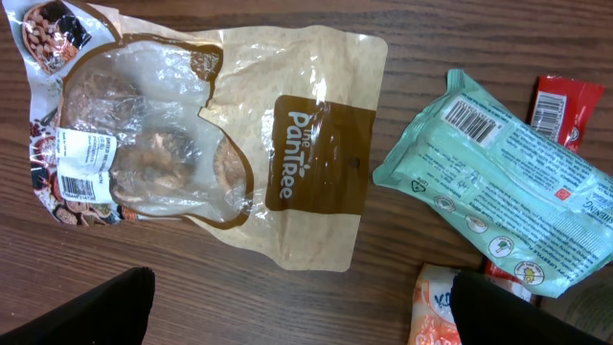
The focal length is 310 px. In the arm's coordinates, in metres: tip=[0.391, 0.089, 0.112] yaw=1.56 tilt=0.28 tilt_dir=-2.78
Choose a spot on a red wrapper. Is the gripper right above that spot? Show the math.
Red wrapper: pixel (567, 96)
Going straight down, the gripper lands at: (321, 199)
Gap right in the picture ≈ 0.141 m
Gap up in the picture ≈ 0.065 m
Picture right, in the arm's axes = (cos(yaw), sin(yaw)) = (cos(1.56), sin(1.56)) = (0.011, 1.000)
Picture up, in the arm's axes = (-sin(yaw), cos(yaw)) = (-1.000, 0.011)
Move = gap right × picture right + gap up × picture up = 0.141 × (0.011, 1.000) + 0.065 × (-1.000, 0.011) = (-0.063, 0.142) m
Goal = tip + move = (0.391, 0.089) + (-0.063, 0.142) = (0.328, 0.231) m
Distance to move = √((-0.063)² + 0.142²) = 0.155 m
Lined up (within 0.02 m)? 0.155 ≥ 0.02, so no
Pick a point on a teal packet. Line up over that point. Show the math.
Teal packet: pixel (515, 191)
Going straight down, the gripper lands at: (321, 199)
Gap right in the picture ≈ 0.106 m
Gap up in the picture ≈ 0.013 m
Picture right, in the arm's axes = (cos(yaw), sin(yaw)) = (cos(1.56), sin(1.56)) = (0.011, 1.000)
Picture up, in the arm's axes = (-sin(yaw), cos(yaw)) = (-1.000, 0.011)
Move = gap right × picture right + gap up × picture up = 0.106 × (0.011, 1.000) + 0.013 × (-1.000, 0.011) = (-0.012, 0.106) m
Goal = tip + move = (0.391, 0.089) + (-0.012, 0.106) = (0.379, 0.195) m
Distance to move = √((-0.012)² + 0.106²) = 0.107 m
Lined up before moving (within 0.02 m)? 0.107 ≥ 0.02, so no
